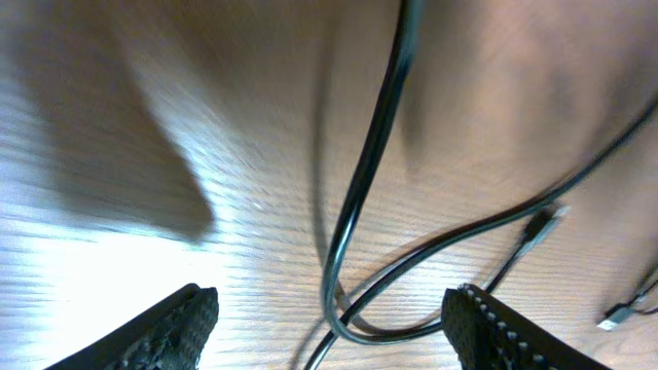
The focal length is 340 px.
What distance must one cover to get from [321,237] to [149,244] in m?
0.06

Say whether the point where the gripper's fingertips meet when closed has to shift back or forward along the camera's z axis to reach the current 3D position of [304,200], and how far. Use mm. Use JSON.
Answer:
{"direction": "forward", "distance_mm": 20}

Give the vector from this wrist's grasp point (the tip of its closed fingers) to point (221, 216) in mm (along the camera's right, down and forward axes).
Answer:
(-33, -24, 9)

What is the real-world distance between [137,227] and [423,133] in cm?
9.8

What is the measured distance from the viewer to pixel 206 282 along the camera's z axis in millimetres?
115

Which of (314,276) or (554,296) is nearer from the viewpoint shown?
(314,276)

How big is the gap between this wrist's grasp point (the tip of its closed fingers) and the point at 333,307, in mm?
55

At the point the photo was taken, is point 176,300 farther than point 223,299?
No

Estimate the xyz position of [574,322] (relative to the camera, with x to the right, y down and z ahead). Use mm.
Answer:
(230, 129, 313)

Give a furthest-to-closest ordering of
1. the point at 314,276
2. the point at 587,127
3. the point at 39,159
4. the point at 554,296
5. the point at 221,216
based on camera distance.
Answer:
the point at 554,296 > the point at 587,127 > the point at 314,276 > the point at 221,216 > the point at 39,159

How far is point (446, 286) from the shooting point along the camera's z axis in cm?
18.2

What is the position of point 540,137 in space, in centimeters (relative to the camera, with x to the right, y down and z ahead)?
(9.6, -2.2, 15.3)

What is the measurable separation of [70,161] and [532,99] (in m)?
0.16

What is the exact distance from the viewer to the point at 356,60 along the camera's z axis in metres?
0.10

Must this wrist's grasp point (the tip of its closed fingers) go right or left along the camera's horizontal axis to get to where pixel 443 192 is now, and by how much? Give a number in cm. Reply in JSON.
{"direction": "right", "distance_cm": 4.9}

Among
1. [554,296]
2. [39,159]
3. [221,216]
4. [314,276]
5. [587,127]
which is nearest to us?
[39,159]

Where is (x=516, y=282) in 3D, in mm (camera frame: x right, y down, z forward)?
(121, 63, 218)

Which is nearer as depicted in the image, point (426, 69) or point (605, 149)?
point (426, 69)

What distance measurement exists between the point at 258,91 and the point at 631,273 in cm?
39.6

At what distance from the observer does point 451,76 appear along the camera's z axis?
11.5 centimetres

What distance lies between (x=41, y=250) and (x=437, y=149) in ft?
0.42

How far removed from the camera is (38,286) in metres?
0.09

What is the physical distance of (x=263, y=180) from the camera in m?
0.10

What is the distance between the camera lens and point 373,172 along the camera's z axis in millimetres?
120

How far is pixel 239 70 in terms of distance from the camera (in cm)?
8.6

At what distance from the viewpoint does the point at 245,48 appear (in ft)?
0.28
